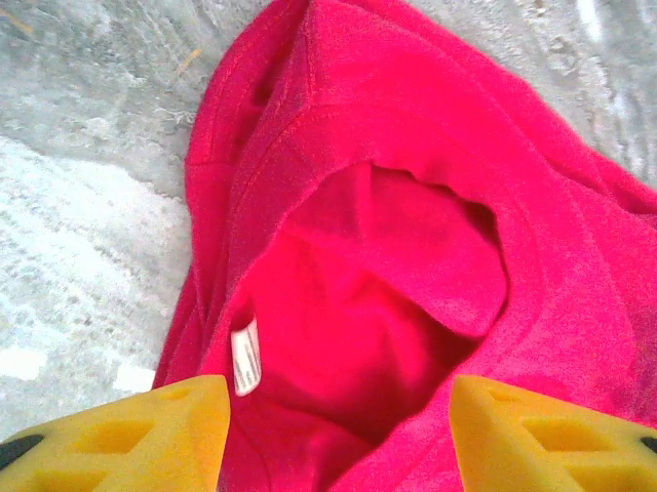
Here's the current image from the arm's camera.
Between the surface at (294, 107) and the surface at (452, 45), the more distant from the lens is the surface at (452, 45).
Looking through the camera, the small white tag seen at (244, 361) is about 15 centimeters away.
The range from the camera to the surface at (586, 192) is 20 centimeters.
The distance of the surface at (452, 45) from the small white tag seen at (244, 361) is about 15 centimeters.
